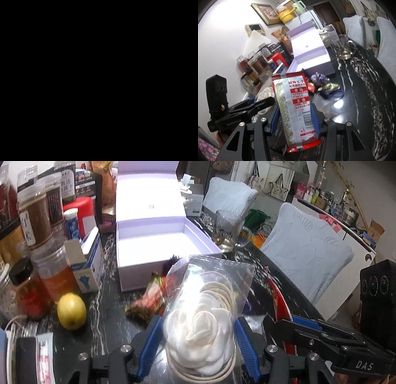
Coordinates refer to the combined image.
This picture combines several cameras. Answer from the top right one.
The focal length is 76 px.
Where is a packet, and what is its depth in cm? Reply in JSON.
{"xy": [294, 106], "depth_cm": 10.8}
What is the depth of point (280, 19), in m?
0.898
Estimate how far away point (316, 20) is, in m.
0.786
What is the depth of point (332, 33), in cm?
45.2
